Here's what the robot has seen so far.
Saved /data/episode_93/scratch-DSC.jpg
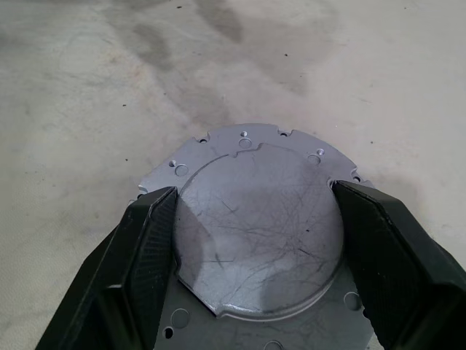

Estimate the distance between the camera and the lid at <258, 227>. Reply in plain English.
Relative to the camera, the lid at <258, 227> sits at a depth of 9.4 centimeters.
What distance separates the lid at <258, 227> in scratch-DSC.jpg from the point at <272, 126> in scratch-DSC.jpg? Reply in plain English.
The segment joining the lid at <258, 227> in scratch-DSC.jpg and the point at <272, 126> in scratch-DSC.jpg has a length of 4.8 centimeters.
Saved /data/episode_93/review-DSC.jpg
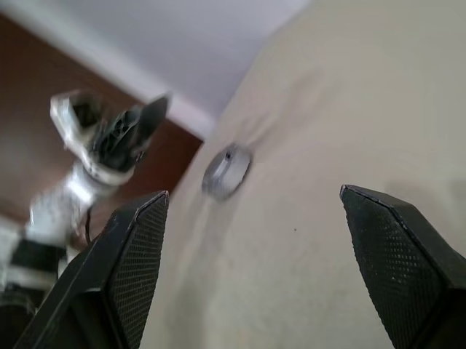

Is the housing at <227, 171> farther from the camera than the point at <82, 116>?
Yep
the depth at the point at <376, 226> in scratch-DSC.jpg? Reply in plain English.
The camera is separated from the point at <376, 226> in scratch-DSC.jpg by 7.4 centimeters.
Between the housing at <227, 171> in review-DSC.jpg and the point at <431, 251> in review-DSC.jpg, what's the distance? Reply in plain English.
distance from the housing at <227, 171> in review-DSC.jpg to the point at <431, 251> in review-DSC.jpg is roughly 37.6 centimeters
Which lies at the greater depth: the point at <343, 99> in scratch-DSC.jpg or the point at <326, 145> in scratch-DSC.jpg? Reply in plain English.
As for the point at <343, 99> in scratch-DSC.jpg and the point at <326, 145> in scratch-DSC.jpg, the farther away is the point at <343, 99> in scratch-DSC.jpg.
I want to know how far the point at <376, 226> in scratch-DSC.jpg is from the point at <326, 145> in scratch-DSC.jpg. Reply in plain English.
The point at <326, 145> in scratch-DSC.jpg lies at a distance from the point at <376, 226> in scratch-DSC.jpg of about 5.0 centimeters.
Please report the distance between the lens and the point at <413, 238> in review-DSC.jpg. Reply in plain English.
The photo places the point at <413, 238> in review-DSC.jpg at a depth of 6.7 centimeters.
